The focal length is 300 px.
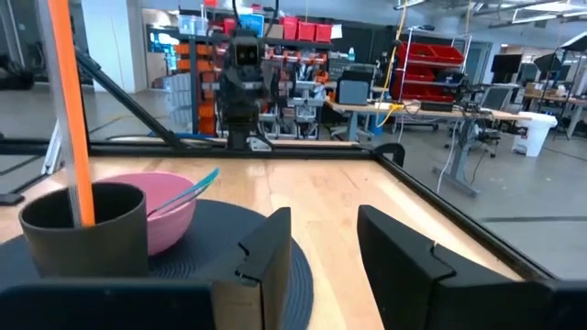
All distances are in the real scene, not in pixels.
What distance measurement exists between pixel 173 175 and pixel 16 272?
197mm

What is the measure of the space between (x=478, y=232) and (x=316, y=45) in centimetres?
206.9

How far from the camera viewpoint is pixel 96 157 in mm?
690

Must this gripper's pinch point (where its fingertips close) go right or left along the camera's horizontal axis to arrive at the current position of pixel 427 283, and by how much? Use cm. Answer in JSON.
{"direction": "right", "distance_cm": 1.7}

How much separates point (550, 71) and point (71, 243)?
6071 mm

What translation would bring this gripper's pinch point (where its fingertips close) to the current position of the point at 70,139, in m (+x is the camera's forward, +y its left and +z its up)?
(0.049, 0.132, 0.033)

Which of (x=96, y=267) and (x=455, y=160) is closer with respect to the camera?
(x=96, y=267)

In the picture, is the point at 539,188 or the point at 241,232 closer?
the point at 241,232

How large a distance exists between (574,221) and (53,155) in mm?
3500

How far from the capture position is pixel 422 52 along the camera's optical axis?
4.723m

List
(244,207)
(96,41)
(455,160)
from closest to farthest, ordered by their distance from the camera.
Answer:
(244,207) → (455,160) → (96,41)

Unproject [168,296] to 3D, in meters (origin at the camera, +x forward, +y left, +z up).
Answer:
(0.034, 0.015, -0.015)

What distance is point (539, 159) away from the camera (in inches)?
167.27

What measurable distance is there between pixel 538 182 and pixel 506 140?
213.7cm

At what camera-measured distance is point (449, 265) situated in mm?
62

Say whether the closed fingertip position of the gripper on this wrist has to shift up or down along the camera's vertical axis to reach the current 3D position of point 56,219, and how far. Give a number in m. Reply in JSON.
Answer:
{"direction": "down", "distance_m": 0.022}

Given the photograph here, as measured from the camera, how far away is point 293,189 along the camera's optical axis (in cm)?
59.2

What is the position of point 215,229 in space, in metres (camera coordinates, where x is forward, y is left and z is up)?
(0.433, 0.117, -0.092)

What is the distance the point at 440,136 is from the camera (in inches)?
197.38

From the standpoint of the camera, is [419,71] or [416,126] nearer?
[419,71]

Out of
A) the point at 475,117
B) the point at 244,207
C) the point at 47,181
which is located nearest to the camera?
the point at 244,207

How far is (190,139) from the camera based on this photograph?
867 mm

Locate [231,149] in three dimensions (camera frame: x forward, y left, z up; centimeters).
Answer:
(75.3, 16.1, 4.3)

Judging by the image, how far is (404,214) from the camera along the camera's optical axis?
52.4 cm

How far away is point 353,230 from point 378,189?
188 millimetres

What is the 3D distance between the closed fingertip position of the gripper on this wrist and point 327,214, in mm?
401

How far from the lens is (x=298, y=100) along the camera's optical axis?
2.309 metres
